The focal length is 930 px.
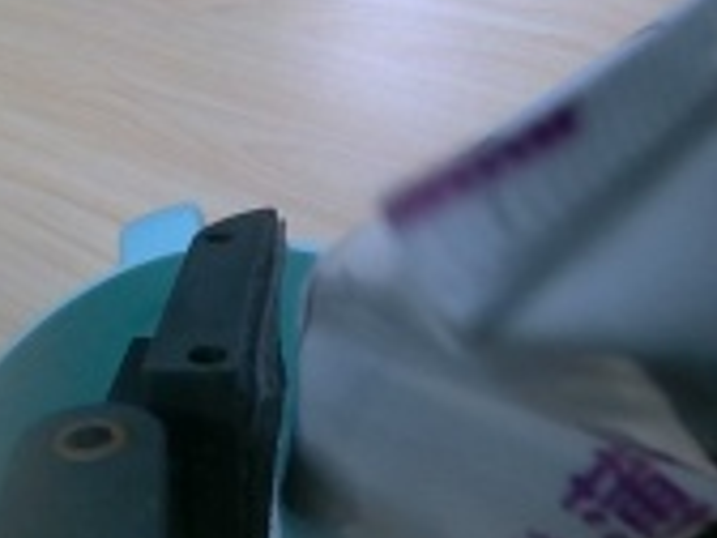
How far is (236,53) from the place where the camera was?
0.375 metres

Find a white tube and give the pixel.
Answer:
(625, 339)

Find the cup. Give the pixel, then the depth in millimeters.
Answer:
[44,360], 153 millimeters

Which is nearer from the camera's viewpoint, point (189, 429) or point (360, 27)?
point (189, 429)

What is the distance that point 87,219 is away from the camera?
321mm

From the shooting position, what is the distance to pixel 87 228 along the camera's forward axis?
31.9cm

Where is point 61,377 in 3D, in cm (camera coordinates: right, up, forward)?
(-5.0, -1.8, 15.6)

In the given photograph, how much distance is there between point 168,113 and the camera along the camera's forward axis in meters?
0.355

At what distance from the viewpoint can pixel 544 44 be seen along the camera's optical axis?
345mm

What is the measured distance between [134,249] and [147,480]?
0.112 meters

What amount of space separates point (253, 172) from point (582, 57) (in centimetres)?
12.6

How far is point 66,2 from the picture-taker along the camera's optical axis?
427 millimetres

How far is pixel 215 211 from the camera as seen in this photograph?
1.031 feet

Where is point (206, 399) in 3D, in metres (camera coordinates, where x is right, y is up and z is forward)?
(-0.012, -0.011, 0.076)

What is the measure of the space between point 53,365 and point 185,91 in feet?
0.744

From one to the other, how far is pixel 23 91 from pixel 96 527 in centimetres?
35.5

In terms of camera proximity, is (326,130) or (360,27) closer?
(326,130)

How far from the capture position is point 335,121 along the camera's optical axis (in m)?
0.336
